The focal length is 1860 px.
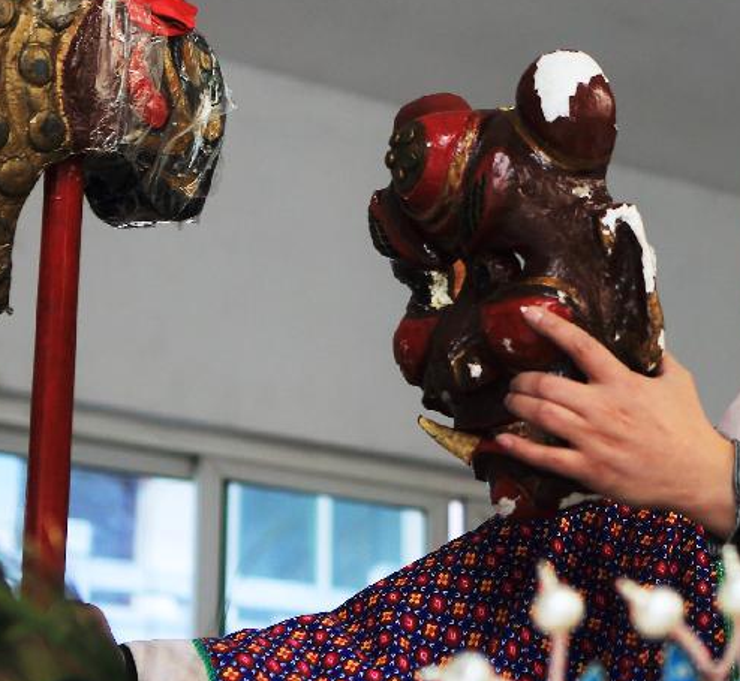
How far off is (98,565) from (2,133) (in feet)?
6.95

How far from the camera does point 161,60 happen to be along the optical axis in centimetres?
125

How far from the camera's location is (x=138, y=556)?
10.8ft

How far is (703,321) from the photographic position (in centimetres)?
406

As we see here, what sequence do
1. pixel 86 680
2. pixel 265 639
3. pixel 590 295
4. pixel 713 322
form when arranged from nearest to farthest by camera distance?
pixel 86 680
pixel 590 295
pixel 265 639
pixel 713 322

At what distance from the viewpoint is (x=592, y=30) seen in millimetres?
3554

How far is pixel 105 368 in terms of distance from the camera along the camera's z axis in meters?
3.34

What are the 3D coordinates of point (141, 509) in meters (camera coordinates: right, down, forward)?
(-0.41, 0.30, 3.34)

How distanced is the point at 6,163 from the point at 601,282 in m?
0.41

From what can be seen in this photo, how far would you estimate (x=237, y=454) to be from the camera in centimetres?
346

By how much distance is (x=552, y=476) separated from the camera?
1.04 metres

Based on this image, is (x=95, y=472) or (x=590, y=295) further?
(x=95, y=472)

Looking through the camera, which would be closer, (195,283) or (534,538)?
(534,538)

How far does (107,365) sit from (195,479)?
268 mm

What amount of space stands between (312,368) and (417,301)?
2446 mm

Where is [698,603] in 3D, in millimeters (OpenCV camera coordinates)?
(221, 177, 1238)

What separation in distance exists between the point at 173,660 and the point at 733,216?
3144 millimetres

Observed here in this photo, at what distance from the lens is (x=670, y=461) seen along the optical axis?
3.31 ft

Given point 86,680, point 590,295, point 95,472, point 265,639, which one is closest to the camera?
point 86,680

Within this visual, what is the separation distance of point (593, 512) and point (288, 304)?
2.27m

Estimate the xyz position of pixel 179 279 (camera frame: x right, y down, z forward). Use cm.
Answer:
(-35, -11, 348)

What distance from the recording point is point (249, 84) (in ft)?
12.1
